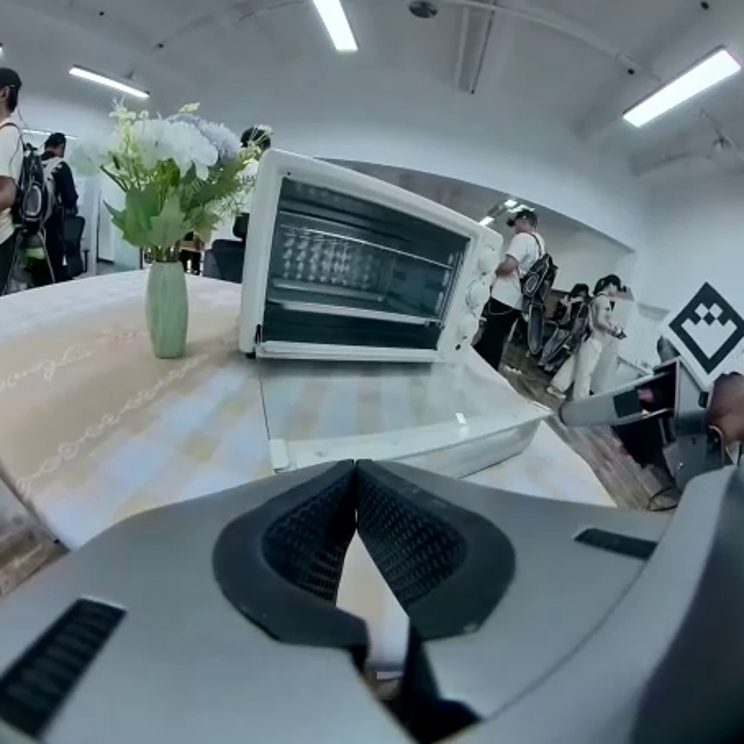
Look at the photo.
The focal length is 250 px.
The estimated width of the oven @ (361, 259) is 267 millimetres.
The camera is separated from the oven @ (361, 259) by 348 millimetres.
